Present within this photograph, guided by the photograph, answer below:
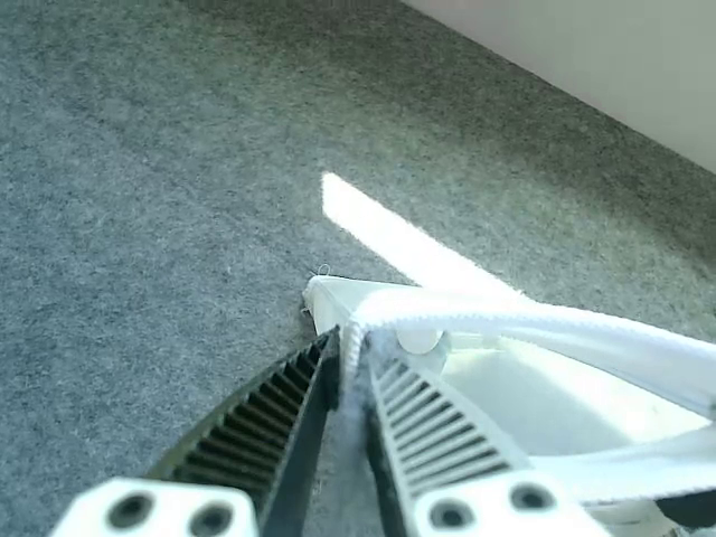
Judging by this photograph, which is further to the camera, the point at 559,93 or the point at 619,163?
the point at 559,93

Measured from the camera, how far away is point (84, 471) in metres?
0.247

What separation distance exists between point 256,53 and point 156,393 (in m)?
0.288

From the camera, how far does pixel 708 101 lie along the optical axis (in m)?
0.400

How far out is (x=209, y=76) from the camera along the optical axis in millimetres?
397

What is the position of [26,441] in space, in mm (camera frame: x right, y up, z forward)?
(-163, -86, 250)

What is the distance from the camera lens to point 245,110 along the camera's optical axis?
38.6cm

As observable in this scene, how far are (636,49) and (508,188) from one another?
0.157 metres

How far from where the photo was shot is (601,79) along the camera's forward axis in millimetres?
436

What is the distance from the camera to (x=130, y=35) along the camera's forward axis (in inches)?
16.02

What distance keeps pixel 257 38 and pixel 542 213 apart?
274 mm

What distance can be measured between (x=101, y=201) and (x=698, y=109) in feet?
1.493

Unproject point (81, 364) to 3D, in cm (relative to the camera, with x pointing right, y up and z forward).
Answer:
(-14.8, -5.2, 27.2)

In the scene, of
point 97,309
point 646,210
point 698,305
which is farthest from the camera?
point 646,210

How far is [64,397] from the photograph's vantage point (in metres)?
0.263

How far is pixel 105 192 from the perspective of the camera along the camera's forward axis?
12.95 inches

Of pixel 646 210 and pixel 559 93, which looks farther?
pixel 559 93

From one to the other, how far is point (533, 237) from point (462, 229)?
2.08 inches

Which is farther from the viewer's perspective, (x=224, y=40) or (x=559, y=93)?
(x=559, y=93)

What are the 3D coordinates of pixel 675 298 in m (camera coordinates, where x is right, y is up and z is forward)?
(0.226, -0.022, 0.360)

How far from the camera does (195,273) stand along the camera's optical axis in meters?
0.310

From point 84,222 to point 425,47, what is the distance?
32.0 cm

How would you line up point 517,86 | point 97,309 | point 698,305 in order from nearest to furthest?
point 97,309, point 698,305, point 517,86
